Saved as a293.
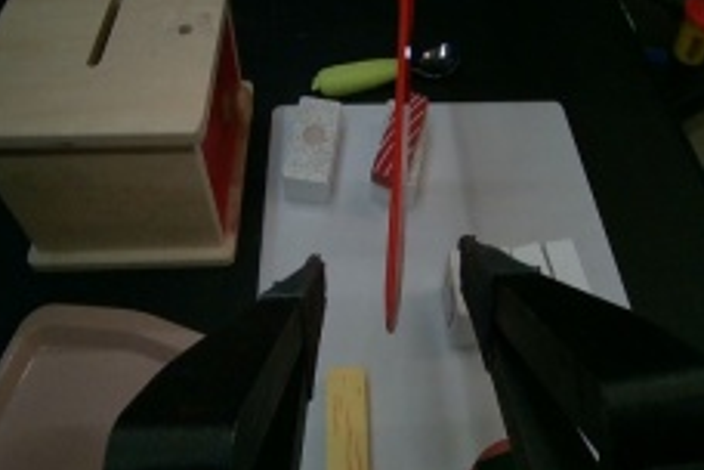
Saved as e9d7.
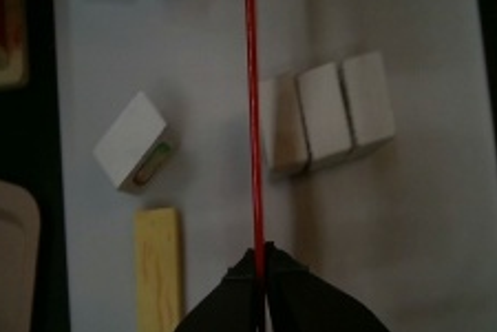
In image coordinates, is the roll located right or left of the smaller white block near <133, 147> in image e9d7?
right
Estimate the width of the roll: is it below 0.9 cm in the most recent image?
No
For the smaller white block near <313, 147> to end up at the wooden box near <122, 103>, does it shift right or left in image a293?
left
